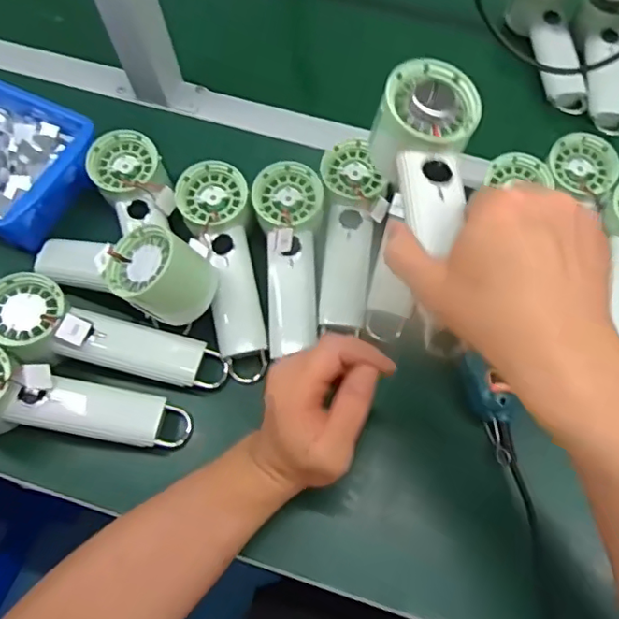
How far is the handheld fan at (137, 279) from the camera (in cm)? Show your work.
Opposite edges: (46, 241), (211, 304)
Real size: about 14.9 cm
Size in pixels = sqrt((211 - 46)^2 + (304 - 241)^2) = 177 px
Focal length: about 560 px
Distance = focal length * real size / size in pixels = 560 * 14.9 / 177 = 47.1 cm
